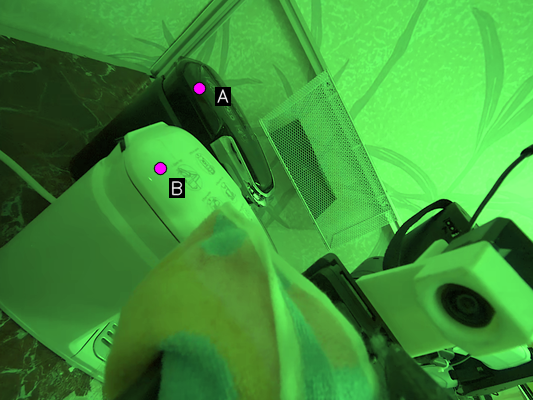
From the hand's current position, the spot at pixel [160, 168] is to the left.
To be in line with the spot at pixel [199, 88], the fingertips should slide 101 mm left.
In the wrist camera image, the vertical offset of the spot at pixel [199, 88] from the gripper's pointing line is 85 mm up.
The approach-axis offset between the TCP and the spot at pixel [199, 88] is 273 mm.
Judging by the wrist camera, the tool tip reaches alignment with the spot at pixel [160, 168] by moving up.
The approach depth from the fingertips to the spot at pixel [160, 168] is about 118 mm.
